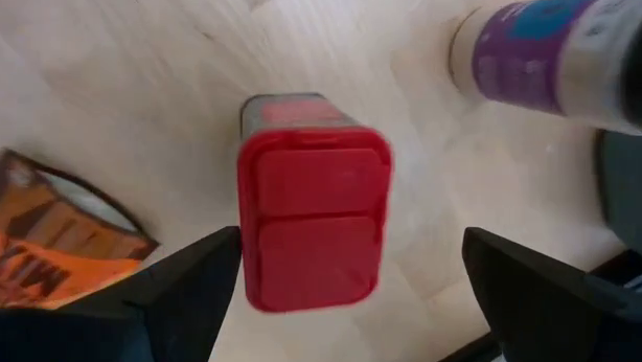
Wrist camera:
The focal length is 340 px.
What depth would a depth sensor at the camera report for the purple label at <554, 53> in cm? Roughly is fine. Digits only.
12
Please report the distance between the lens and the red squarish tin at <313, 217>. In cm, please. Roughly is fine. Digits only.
10
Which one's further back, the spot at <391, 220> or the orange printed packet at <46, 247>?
spot at <391, 220>
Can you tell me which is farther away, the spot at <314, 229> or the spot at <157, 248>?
spot at <157, 248>
